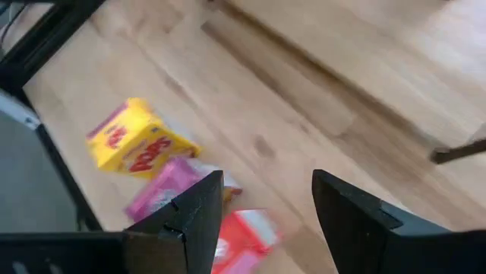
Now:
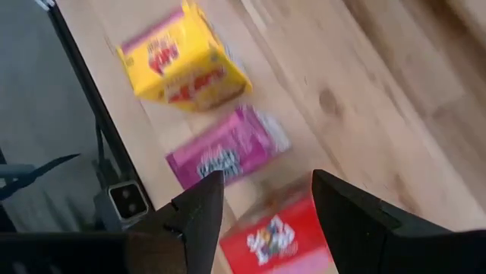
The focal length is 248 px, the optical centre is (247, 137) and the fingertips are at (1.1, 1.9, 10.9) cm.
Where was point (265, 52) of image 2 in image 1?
[206, 123]
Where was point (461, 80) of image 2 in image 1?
[350, 109]
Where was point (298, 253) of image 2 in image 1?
[233, 257]
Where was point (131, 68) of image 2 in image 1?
[94, 149]
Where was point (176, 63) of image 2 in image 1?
[125, 138]
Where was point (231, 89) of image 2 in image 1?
[181, 153]
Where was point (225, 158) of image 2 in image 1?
[166, 198]
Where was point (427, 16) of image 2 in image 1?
[313, 73]
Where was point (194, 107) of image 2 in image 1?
[153, 174]
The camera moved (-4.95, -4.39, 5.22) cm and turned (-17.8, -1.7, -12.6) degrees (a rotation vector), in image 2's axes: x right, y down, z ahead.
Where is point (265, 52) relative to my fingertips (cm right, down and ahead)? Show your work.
Same point in image 1: (206, 123)
Lens distortion: small
Corrected for the turn = (206, 123) rotated by (17.8, 1.7, 12.6) degrees = (224, 34)
Disparity in x = 224 − 265 = -41 px
Pixels from centre = 224 − 247 = -23 px
Depth = (focal length × move right − pixels from centre × move ahead) ÷ disparity = (248 × (-4.95) − (-23) × 5.22) ÷ (-41) = (-1227.6 − (-120.06)) ÷ (-41) = -1107.54 ÷ (-41) = 27.0 cm
Right of the camera = (x − centre x) × depth ÷ focal length = (265 − 247) × 27.0 ÷ 248 = 2.0 cm
Down from the camera = (y − centre y) × depth ÷ focal length = (52 − 137) × 27.0 ÷ 248 = -9.3 cm
From the fingertips = (right, down, depth) − fingertips = (2.0, -9.3, 27.0) − (1.1, 1.9, 10.9) = (0.9, -11.2, 16.1) cm
Between the fingers? no
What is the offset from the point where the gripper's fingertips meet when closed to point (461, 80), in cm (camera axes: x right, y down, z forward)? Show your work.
Same point in image 1: (350, 109)
Lens distortion: small
Corrected for the turn = (350, 109) rotated by (17.8, 1.7, 12.6) degrees = (380, 52)
Disparity in x = 380 − 461 = -81 px
Pixels from centre = 380 − 247 = 133 px
Depth = (focal length × move right − pixels from centre × move ahead) ÷ disparity = (248 × (-4.95) − 133 × 5.22) ÷ (-81) = (-1227.6 − 694.26) ÷ (-81) = -1921.86 ÷ (-81) = 23.7 cm
Right of the camera ≈ 20.7 cm
Down from the camera ≈ -5.6 cm
From the fingertips = (right, down, depth) − fingertips = (20.7, -5.6, 23.7) − (1.1, 1.9, 10.9) = (19.6, -7.5, 12.8) cm
Between the fingers? no
